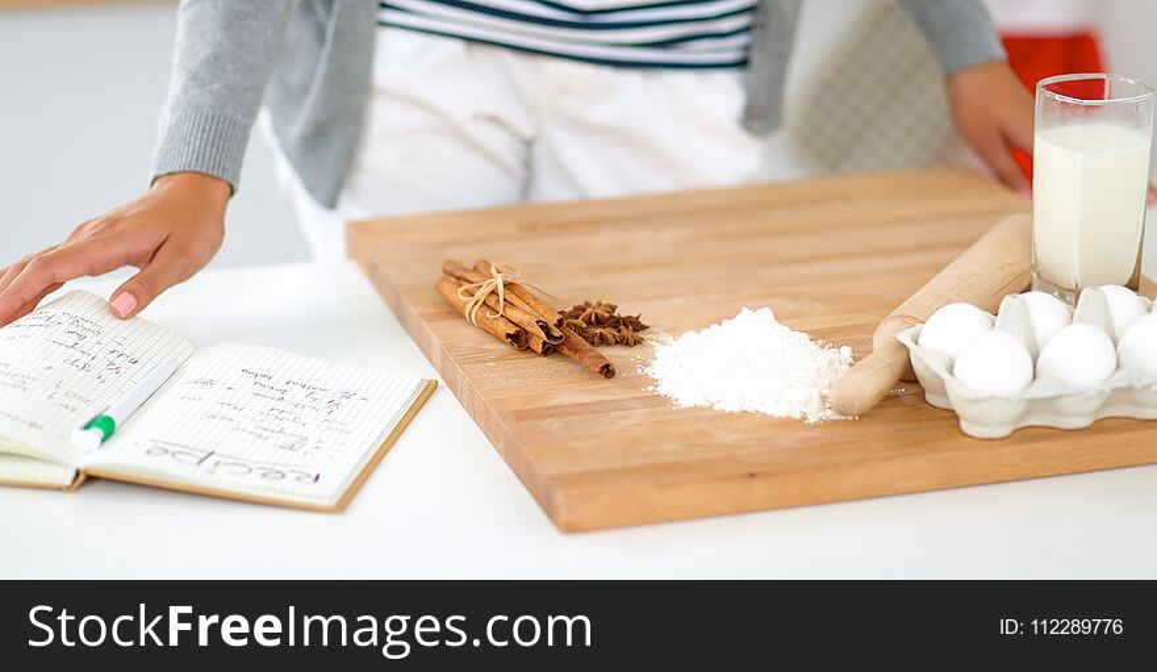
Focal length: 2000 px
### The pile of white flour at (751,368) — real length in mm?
109 mm.

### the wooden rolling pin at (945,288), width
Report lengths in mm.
42 mm.

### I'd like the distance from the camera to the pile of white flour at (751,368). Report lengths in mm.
1091 mm.

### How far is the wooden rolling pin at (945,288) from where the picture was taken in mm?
1161 mm.

